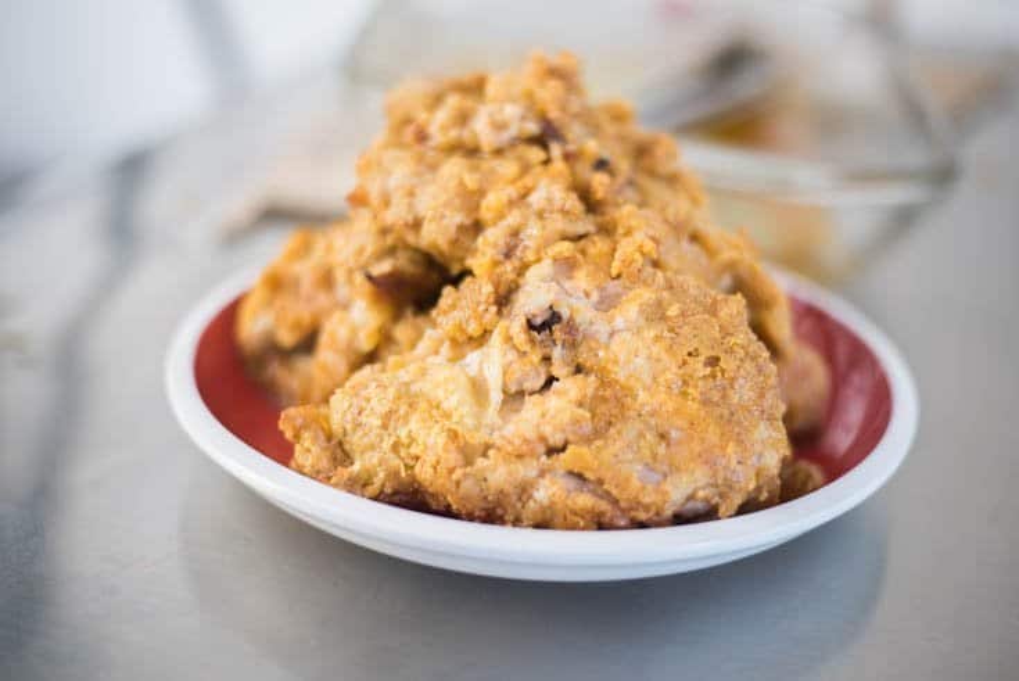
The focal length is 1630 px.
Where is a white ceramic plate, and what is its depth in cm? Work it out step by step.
Pixel: (544, 544)
Opposite edges: (183, 427), (876, 488)
Span in the image = √((876 − 183)² + (488 − 427)²) = 696 px
Real span ≈ 19.2 cm
Distance from the camera = focal length × real span / span in the image = 1630 × 19.2 / 696 = 45.0 cm
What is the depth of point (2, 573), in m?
0.49
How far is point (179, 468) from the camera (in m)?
0.56
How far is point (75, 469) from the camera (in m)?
0.55
